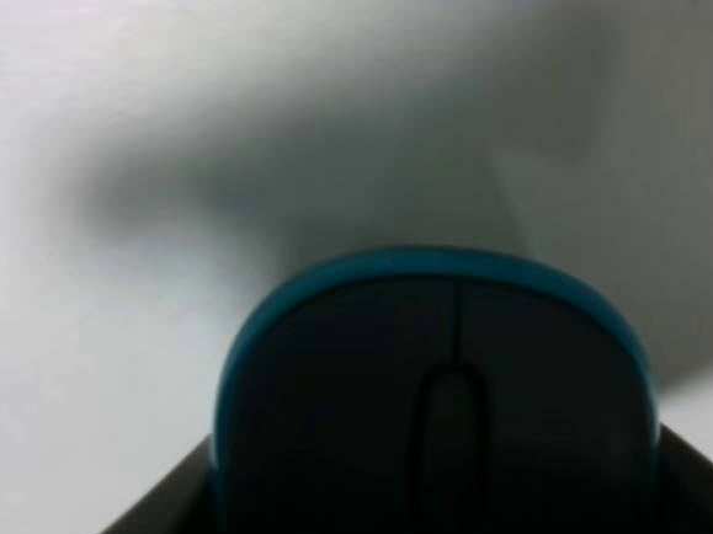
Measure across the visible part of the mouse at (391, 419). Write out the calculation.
True size ~ 5.2 cm
Endpoints: (216, 419), (656, 419)
Size in pixels = 656 - 216 = 440 px
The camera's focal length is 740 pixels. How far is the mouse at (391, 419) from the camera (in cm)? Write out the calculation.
Distance = focal length * true size / size in pixels = 740 * 5.2 / 440 = 8.7 cm
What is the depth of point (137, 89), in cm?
10.2
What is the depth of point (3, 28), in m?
0.097
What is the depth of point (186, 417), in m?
0.136
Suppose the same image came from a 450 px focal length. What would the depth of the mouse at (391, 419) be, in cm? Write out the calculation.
Distance = focal length * true size / size in pixels = 450 * 5.2 / 440 = 5.3 cm
